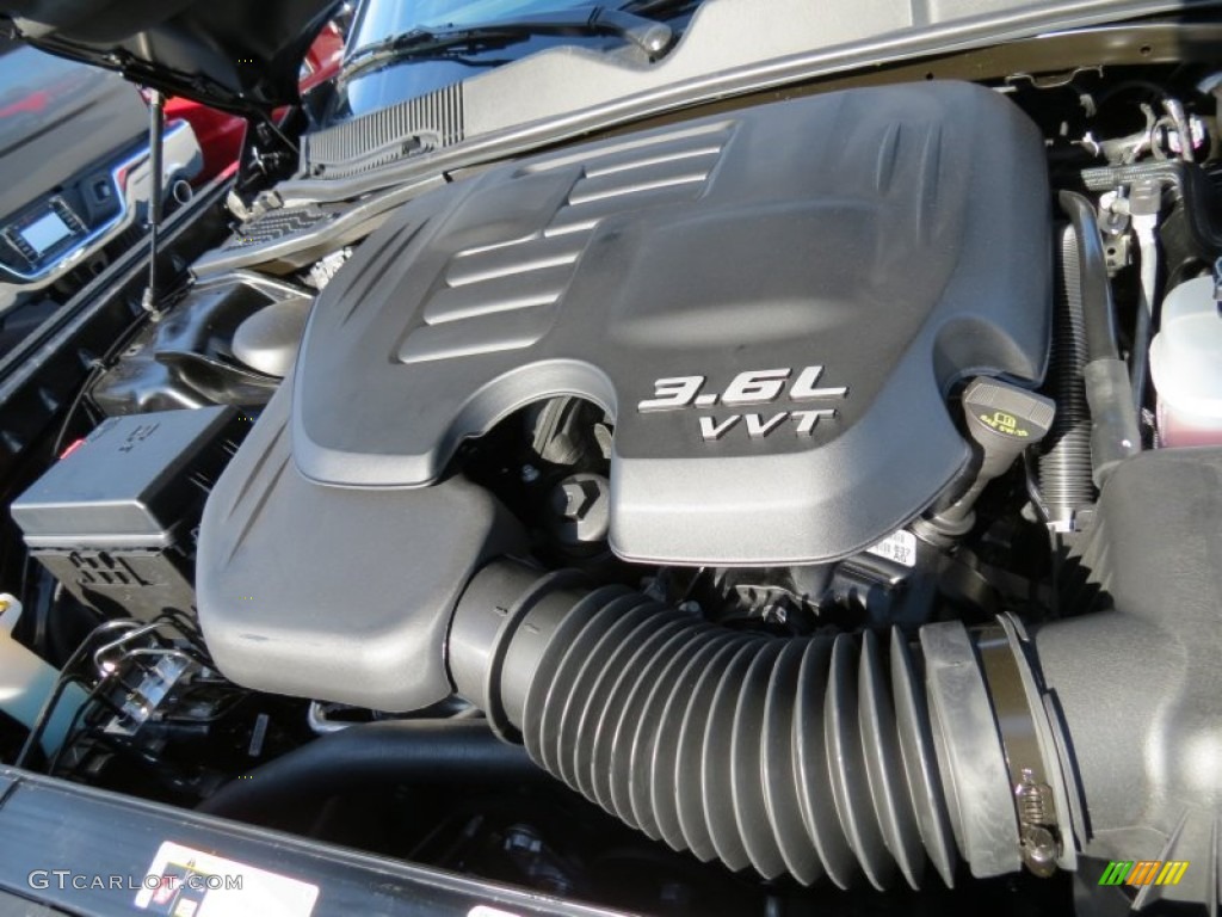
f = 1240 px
(1) Any idea how wide the corrugated air intake hose located at (766, 732) is? (in mm) Number only.
Solution: 126
(2) In this image, which is closer: the black fuse box cover located at (130, 480) or the black plastic engine cover located at (708, 297)?
Solution: black plastic engine cover
